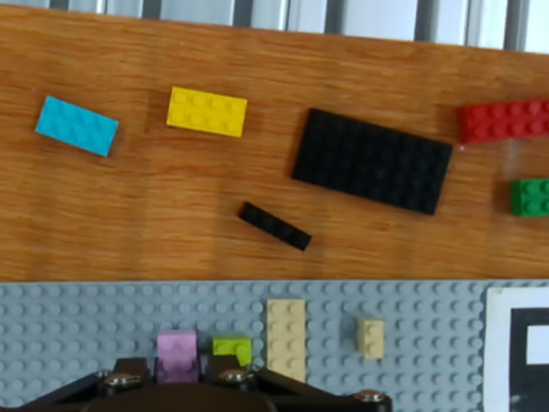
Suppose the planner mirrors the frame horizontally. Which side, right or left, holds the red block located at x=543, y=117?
left
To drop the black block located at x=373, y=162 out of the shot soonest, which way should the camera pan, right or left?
left
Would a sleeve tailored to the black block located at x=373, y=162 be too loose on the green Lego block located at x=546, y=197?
yes
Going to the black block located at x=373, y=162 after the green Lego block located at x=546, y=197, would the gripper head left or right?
left
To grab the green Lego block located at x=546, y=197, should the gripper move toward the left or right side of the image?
right
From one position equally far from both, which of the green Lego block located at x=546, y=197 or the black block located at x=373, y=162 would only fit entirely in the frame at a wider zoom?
the black block
